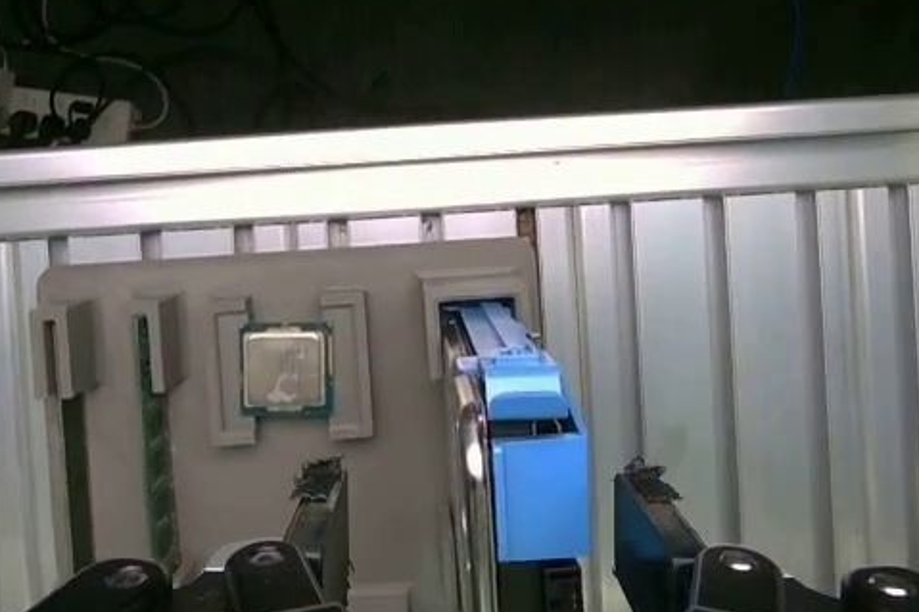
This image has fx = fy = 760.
Operator: With the camera turning leftward, would whatever is at the centre of the current view leave the shot later or earlier than the pale grey plastic fixture plate @ (x=188, y=284)?
Robot: earlier
Operator: From which side should air be blown at the square silver processor chip @ (x=284, y=369) to move it away from the photo's middle, left or right?
Robot: right
